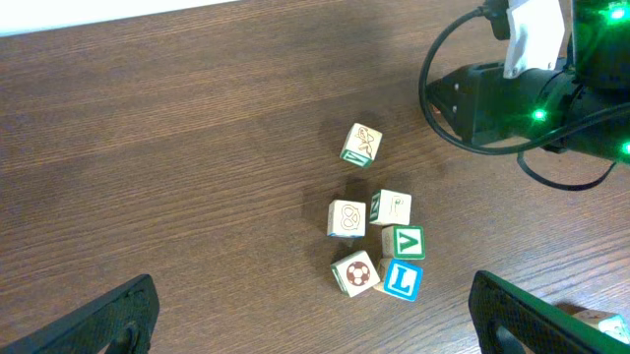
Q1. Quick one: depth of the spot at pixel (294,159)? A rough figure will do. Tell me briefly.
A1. The distance between the lens and the spot at pixel (294,159) is 33 centimetres.

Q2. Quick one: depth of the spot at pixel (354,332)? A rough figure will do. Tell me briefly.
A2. The distance between the lens and the spot at pixel (354,332) is 30 centimetres.

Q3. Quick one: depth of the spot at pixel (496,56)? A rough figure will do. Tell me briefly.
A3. The distance between the lens and the spot at pixel (496,56) is 41 centimetres.

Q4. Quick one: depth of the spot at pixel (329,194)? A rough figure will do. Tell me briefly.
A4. The distance between the lens and the spot at pixel (329,194) is 33 centimetres.

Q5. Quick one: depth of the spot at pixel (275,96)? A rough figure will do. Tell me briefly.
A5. The distance between the lens and the spot at pixel (275,96) is 35 centimetres.

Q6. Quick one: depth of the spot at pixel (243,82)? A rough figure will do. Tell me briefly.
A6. The distance between the lens and the spot at pixel (243,82) is 35 centimetres.

